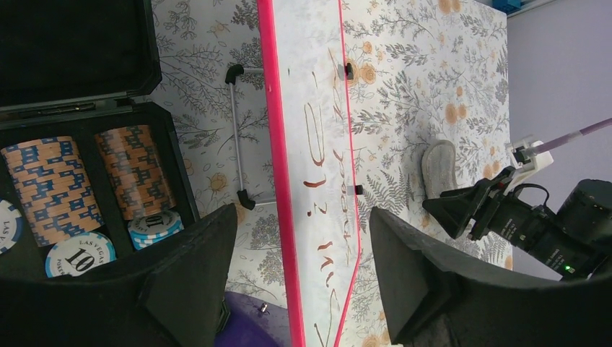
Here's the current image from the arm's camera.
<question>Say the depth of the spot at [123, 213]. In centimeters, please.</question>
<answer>~23.3 cm</answer>
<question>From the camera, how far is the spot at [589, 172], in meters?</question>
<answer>~0.666 m</answer>
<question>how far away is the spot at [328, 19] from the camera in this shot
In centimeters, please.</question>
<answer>~29.6 cm</answer>
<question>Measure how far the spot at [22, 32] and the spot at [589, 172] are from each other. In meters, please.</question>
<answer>~0.927 m</answer>
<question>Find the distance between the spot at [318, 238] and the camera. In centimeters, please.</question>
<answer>~19.6 cm</answer>
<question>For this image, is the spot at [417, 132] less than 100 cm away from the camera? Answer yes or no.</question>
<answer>Yes</answer>
